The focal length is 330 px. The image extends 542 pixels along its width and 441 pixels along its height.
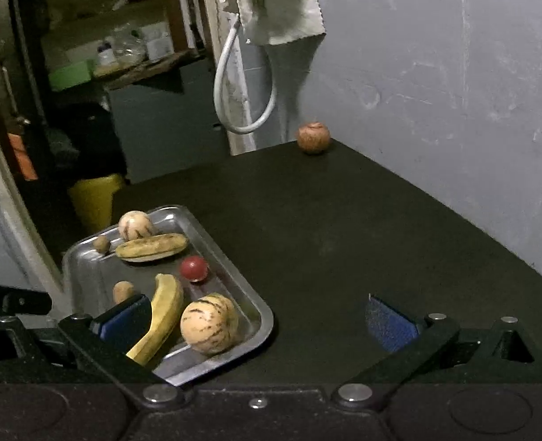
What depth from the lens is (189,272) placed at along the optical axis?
36.8 cm

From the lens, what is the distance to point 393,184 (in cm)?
52.4

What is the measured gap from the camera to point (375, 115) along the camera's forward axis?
0.556 m

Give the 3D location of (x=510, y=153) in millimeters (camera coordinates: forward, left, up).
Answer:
(322, -291, 79)

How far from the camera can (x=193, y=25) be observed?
1731 mm

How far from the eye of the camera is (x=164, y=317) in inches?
11.72

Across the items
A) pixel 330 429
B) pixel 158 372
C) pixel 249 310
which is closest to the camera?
pixel 330 429

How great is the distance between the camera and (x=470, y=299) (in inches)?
12.19

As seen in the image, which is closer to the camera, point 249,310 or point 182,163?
point 249,310

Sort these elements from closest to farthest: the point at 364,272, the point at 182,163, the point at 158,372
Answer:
the point at 158,372 → the point at 364,272 → the point at 182,163

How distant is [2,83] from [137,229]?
4.734 feet

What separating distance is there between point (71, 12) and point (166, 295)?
208.8cm

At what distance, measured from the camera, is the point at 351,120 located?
0.633 metres

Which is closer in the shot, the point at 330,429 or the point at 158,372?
the point at 330,429

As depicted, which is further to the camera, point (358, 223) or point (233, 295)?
point (358, 223)

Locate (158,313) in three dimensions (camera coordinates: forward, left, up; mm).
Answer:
(299, 107, -89)

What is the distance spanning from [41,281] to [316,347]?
990 millimetres

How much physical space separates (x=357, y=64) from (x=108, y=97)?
94.3cm

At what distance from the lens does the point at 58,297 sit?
3.089 ft

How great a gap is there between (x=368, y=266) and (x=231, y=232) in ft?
0.634

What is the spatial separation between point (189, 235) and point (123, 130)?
2.973ft

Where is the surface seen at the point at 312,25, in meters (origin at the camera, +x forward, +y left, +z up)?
(0.593, -0.089, 0.395)

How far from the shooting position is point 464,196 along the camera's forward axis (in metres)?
0.418
